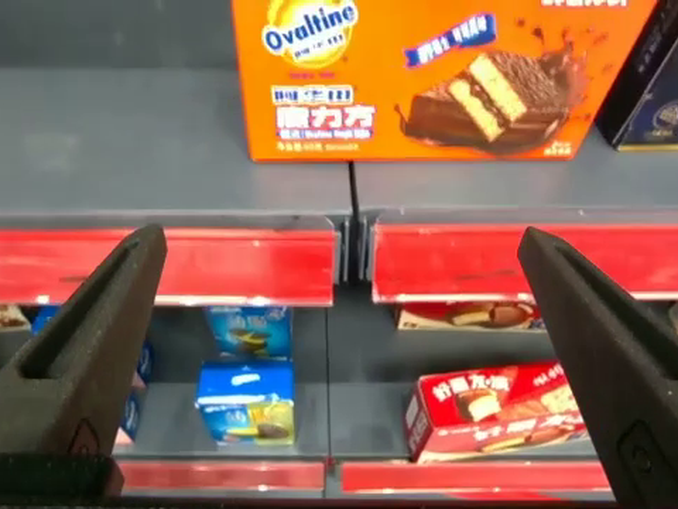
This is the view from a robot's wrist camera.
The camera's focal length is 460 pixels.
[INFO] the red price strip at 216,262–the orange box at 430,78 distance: 130 mm
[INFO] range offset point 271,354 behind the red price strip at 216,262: 378 mm
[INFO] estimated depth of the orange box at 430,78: 212 mm
